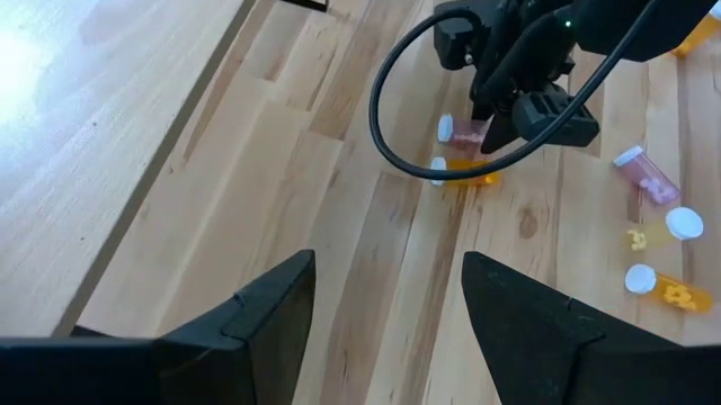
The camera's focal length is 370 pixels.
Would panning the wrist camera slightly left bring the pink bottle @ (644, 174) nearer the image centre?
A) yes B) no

B

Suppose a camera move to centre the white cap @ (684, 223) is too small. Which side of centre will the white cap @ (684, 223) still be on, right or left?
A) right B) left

A

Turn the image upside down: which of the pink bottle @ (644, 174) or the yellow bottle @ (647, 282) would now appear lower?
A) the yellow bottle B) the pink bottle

B

